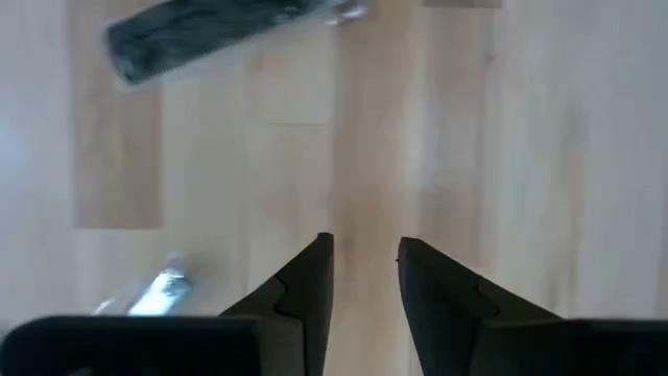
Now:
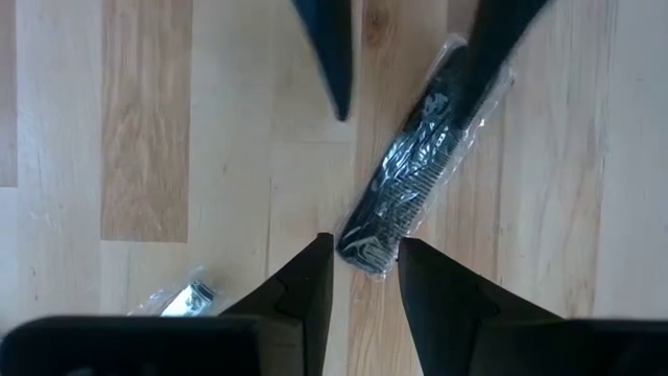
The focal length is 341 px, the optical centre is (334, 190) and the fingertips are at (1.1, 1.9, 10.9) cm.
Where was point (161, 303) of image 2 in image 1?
[138, 289]
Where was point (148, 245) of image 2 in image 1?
[122, 233]
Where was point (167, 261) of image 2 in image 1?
[142, 247]
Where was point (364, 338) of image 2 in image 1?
[344, 323]
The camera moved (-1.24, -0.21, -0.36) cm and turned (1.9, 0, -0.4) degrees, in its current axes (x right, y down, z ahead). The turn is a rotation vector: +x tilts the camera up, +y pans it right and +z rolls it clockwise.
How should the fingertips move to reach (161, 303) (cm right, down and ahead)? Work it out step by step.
Same point in image 1: (138, 289)
Lens distortion: small
Without the rotation = (138, 289) rotated by (-1.9, 0, 0.4) degrees = (135, 300)
Shift in x = 135 - 161 = -26 px
Pixels from centre = 135 - 334 = -199 px
Depth = (focal length × move right - pixels from centre × move ahead) / shift = (341 × (-1.24) - (-199) × (-0.36)) / (-26) = (-422.84 - 71.64) / (-26) = -494.48 / (-26) = 19.0 cm
Right of the camera = (x - centre x) × depth / focal length = (161 - 334) × 19.0 / 341 = -9.6 cm
Down from the camera = (y - centre y) × depth / focal length = (303 - 190) × 19.0 / 341 = 6.3 cm
Offset = (right, down, depth) - fingertips = (-9.6, 6.3, 19.0) - (1.1, 1.9, 10.9) = (-10.7, 4.4, 8.1) cm
Would the fingertips close on that exact spot? no
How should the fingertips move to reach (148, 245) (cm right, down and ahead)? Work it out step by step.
Same point in image 1: (122, 233)
Lens distortion: small
Without the rotation = (122, 233) rotated by (-1.9, 0, 0.4) degrees = (121, 243)
Shift in x = 121 - 148 = -27 px
Pixels from centre = 121 - 334 = -213 px
Depth = (focal length × move right - pixels from centre × move ahead) / shift = (341 × (-1.24) - (-213) × (-0.36)) / (-27) = (-422.84 - 76.68) / (-27) = -499.52 / (-27) = 18.5 cm
Right of the camera ≈ -10.2 cm
Down from the camera ≈ 3.1 cm
Offset = (right, down, depth) - fingertips = (-10.2, 3.1, 18.5) - (1.1, 1.9, 10.9) = (-11.3, 1.2, 7.6) cm
Would the fingertips close on that exact spot? no
